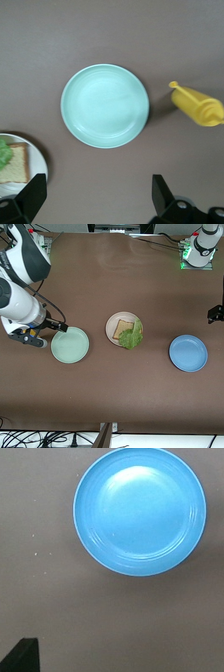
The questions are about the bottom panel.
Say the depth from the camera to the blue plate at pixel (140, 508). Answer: 511mm
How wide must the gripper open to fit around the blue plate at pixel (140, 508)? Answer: 199mm
